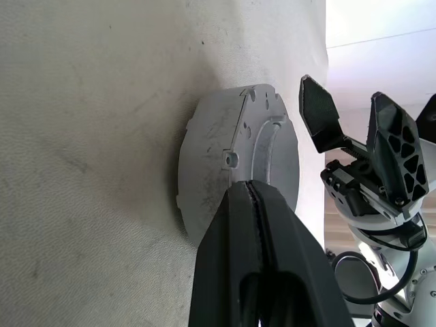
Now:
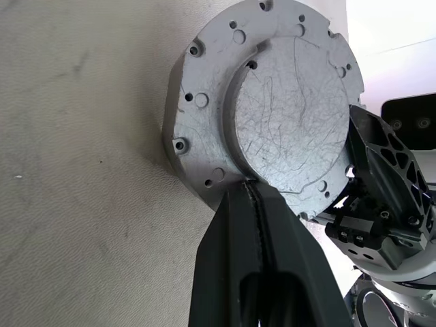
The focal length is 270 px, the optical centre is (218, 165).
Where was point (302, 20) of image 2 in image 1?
moved
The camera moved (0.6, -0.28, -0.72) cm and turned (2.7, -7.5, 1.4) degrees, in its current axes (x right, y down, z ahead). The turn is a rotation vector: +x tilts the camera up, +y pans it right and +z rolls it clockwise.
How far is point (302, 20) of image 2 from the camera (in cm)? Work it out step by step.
In image 1: it moved, so can't triangulate
Estimated depth: about 10.5 cm
